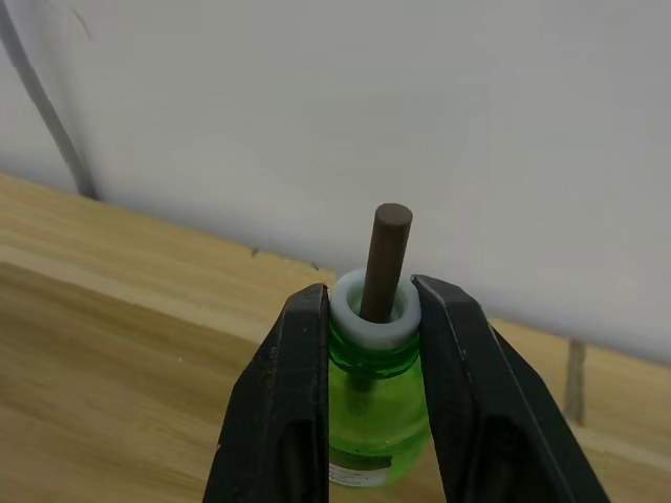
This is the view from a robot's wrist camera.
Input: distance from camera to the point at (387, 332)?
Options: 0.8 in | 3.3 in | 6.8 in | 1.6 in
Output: 3.3 in
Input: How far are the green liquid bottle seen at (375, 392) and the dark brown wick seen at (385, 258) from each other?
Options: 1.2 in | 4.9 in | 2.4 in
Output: 1.2 in
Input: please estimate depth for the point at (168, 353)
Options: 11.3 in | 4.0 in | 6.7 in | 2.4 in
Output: 6.7 in
